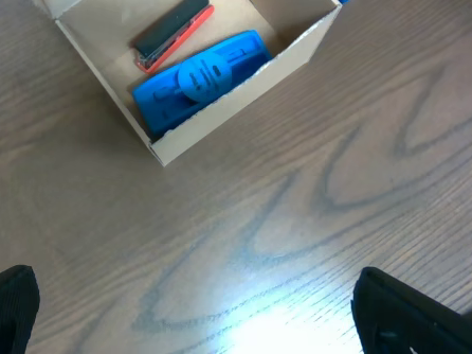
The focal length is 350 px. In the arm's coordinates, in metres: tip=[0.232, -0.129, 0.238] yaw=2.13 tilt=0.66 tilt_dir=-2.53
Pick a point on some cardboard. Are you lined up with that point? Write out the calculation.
Cardboard: at (103, 5)
Where the gripper would land if it went straight down: (199, 249)
Offset right in the image: about -0.085 m
Offset up in the image: about 0.210 m
Image right, in the arm's axes = (cos(yaw), sin(yaw)) = (cos(2.13), sin(2.13)) = (-0.531, 0.848)
Image up, in the arm's axes = (-sin(yaw), cos(yaw)) = (-0.848, -0.531)
Move = offset right * image right + offset up * image up = -0.085 * (-0.531, 0.848) + 0.210 * (-0.848, -0.531) = (-0.133, -0.184) m
New position = tip + move = (0.232, -0.129) + (-0.133, -0.184) = (0.099, -0.313) m
Length of the move = sqrt((-0.133)^2 + (-0.184)^2) = 0.227 m
Lined up (within 0.02 m)? 0.227 >= 0.02, so no
